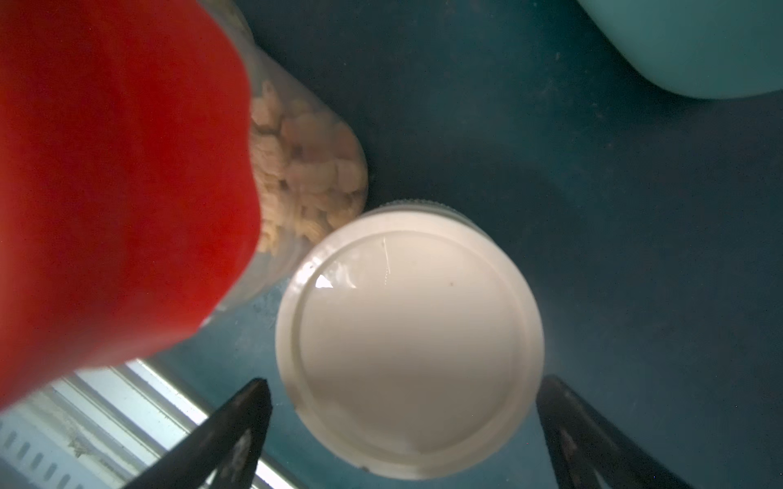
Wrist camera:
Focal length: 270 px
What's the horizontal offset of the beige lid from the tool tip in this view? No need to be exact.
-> 2 millimetres right
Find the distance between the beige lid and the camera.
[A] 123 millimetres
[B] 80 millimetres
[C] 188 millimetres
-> [B] 80 millimetres
